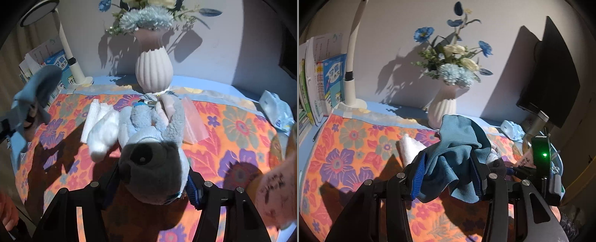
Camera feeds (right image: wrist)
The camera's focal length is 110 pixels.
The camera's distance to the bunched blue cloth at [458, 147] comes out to 4.4 inches.
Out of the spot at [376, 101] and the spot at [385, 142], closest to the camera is the spot at [385, 142].
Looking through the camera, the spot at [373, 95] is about 15.3 inches away.
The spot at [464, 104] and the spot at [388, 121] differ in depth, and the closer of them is the spot at [388, 121].
